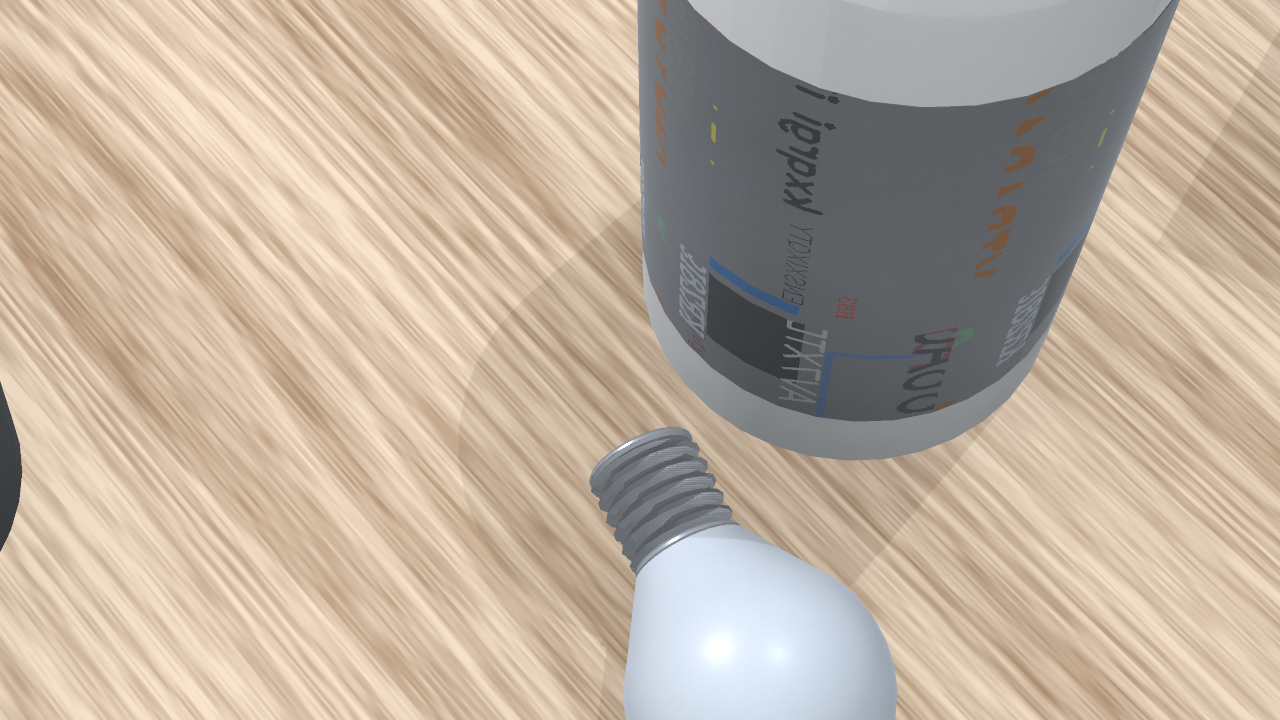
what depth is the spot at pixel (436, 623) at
29.6 cm, roughly.
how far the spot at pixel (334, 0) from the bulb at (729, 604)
approx 14.3 cm
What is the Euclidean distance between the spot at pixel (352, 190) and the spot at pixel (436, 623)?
7.7 cm
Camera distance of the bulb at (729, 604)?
Its depth is about 25.9 cm.
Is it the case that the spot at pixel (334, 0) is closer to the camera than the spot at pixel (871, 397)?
No
